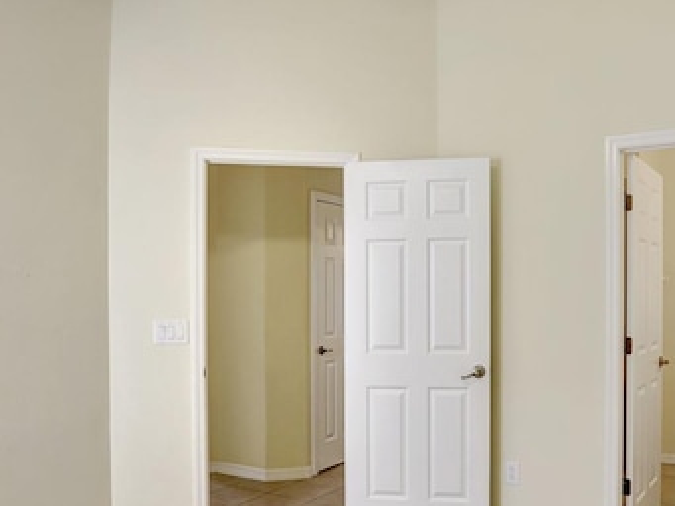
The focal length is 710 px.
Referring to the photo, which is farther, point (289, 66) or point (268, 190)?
point (268, 190)

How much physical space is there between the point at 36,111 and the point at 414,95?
193cm

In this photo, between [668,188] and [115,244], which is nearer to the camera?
[115,244]

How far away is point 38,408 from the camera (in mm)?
3437

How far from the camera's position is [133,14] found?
3.82 m

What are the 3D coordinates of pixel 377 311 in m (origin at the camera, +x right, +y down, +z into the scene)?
(0.22, 0.32, 3.83)

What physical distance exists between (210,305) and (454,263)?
87.3 inches

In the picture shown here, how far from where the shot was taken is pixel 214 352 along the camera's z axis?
5.27 meters

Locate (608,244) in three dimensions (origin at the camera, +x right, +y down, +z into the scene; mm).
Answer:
(1334, -43, 3409)

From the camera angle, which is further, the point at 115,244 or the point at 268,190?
the point at 268,190

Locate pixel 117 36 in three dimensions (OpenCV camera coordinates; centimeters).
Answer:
(-113, -112, 381)

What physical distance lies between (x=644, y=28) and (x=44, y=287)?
3.14 m

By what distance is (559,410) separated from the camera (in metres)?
3.55

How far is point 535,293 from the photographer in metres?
3.64

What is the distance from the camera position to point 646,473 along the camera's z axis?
12.2ft

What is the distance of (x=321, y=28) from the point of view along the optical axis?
3929mm

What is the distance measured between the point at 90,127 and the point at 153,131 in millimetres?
306

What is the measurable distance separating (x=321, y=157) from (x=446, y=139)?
707 mm

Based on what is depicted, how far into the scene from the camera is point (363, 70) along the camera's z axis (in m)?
3.95

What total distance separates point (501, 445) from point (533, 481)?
24 centimetres

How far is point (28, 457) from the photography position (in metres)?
3.39
